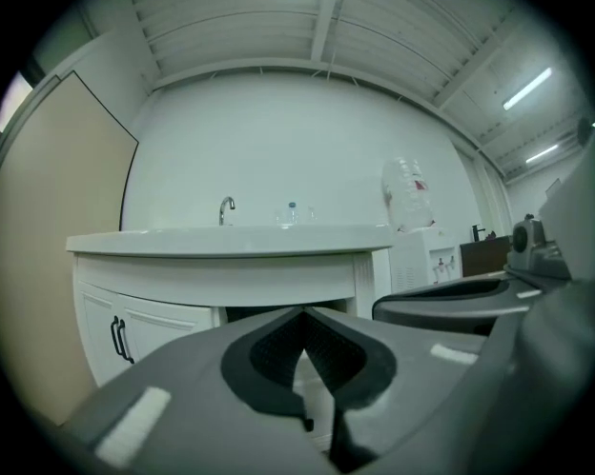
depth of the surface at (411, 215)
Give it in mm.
649
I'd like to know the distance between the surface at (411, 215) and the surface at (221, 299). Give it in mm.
891
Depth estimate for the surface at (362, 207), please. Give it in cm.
82.6
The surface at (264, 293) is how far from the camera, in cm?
26.2
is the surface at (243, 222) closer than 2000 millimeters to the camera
Yes.
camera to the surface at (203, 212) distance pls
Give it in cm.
73.1
